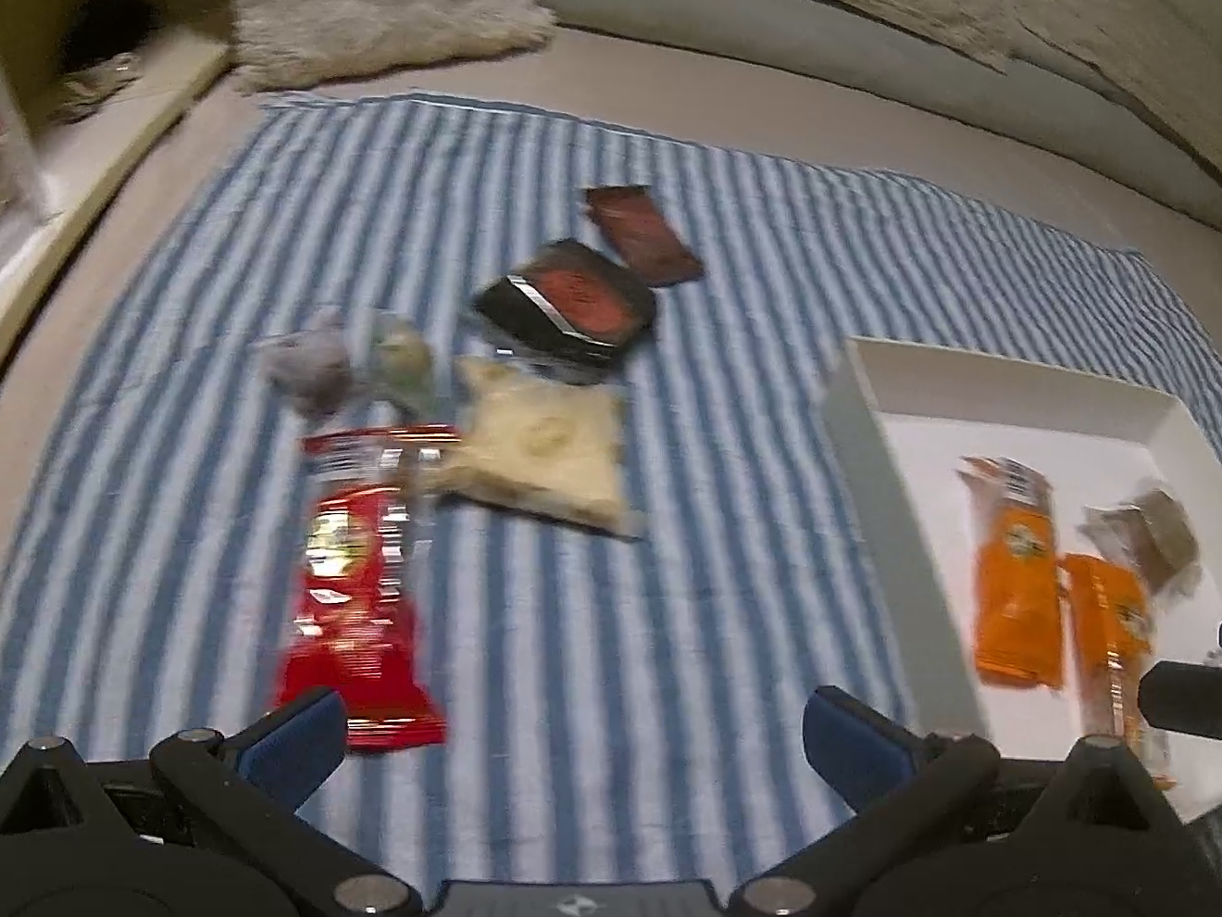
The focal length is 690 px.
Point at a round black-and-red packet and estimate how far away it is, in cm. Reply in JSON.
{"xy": [567, 300], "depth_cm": 33.3}
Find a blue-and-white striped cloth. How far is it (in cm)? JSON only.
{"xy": [596, 644], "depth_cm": 26.0}
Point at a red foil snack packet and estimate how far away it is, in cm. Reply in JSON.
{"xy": [355, 596], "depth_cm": 22.7}
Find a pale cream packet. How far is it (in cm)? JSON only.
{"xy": [539, 448], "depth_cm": 28.2}
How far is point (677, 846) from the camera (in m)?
0.215
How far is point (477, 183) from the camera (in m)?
0.415
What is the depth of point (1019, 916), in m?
0.048
